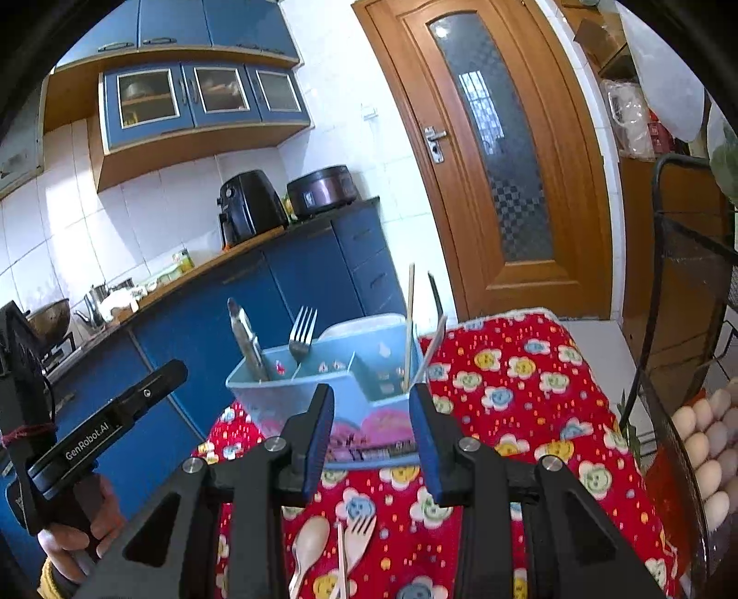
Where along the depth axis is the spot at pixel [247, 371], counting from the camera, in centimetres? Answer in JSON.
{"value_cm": 29.0}
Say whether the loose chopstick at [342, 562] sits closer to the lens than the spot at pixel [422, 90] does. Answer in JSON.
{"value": true}
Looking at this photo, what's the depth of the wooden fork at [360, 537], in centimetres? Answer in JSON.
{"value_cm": 19.2}
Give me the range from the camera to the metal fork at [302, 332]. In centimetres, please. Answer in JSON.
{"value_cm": 28.2}
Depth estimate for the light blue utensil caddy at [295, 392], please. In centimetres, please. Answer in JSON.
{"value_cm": 22.7}
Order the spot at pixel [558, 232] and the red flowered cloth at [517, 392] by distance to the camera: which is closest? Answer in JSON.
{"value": "red flowered cloth at [517, 392]"}
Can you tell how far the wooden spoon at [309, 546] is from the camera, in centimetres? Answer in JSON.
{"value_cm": 19.2}
